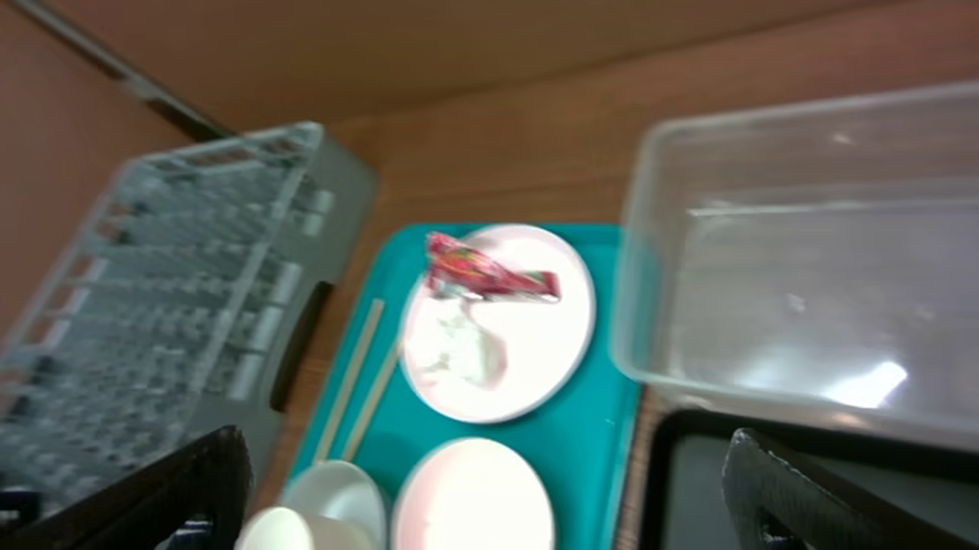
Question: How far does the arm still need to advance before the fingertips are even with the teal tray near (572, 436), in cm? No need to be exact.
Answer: Something like 22 cm.

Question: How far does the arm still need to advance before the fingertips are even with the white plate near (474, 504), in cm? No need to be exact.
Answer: Something like 19 cm.

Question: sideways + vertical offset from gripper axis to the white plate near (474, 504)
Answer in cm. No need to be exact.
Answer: Move the gripper 1 cm left and 23 cm down.

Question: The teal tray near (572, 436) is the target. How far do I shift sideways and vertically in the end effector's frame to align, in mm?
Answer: In gripper coordinates, pointing the fingers straight at the teal tray near (572, 436) calls for a shift of 66 mm right and 201 mm down.

